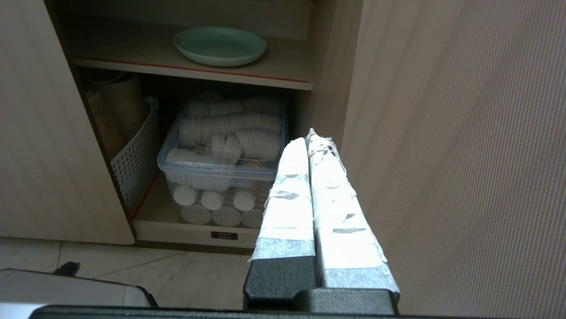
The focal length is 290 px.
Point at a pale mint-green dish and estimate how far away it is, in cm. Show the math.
Location: (220, 45)
Edge pixels: (175, 44), (266, 49)
Size in pixels = √((266 − 175)² + (49 − 44)²) = 91 px
Actual size ≈ 19.7 cm
Distance from the camera = focal length × actual size ÷ size in pixels = 290 × 19.7 ÷ 91 = 62.8 cm
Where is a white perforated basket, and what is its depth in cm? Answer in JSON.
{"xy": [135, 154], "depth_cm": 76.4}
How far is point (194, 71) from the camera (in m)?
0.56
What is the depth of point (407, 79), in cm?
22.8
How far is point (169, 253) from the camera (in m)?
0.80
